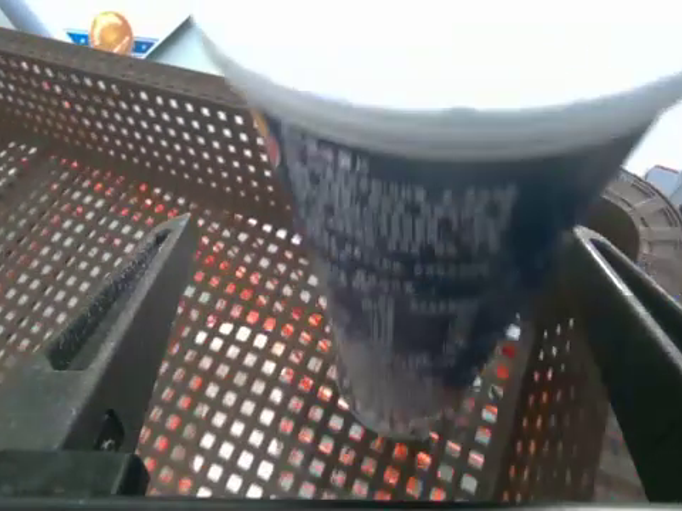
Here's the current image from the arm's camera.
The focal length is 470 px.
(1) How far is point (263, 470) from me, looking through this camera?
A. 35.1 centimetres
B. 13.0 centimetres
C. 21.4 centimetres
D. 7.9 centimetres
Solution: C
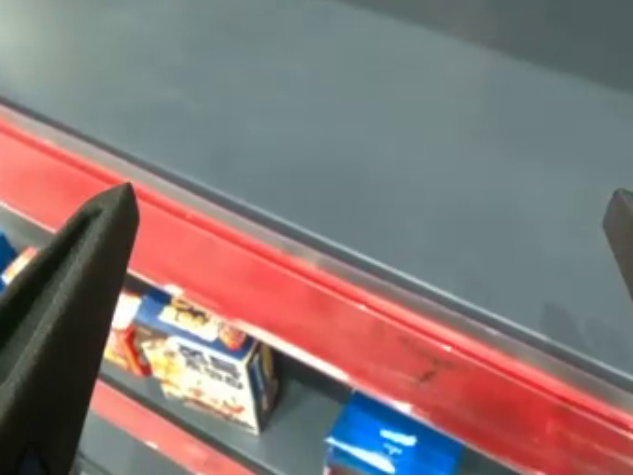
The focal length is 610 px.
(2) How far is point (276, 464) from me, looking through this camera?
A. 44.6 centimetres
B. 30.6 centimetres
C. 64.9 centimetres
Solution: A
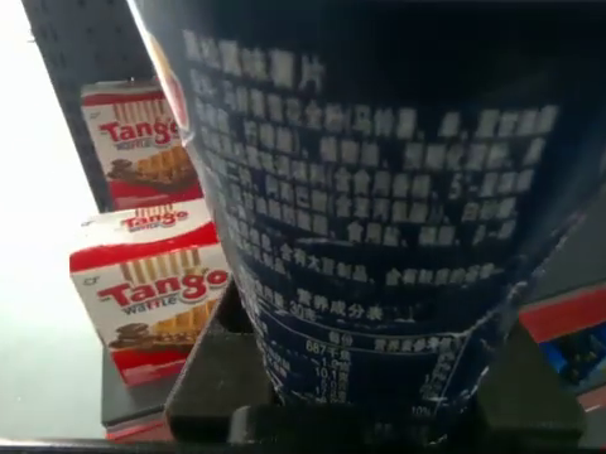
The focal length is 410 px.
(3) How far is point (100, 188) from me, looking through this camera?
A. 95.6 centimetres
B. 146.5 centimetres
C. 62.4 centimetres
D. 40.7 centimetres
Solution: D
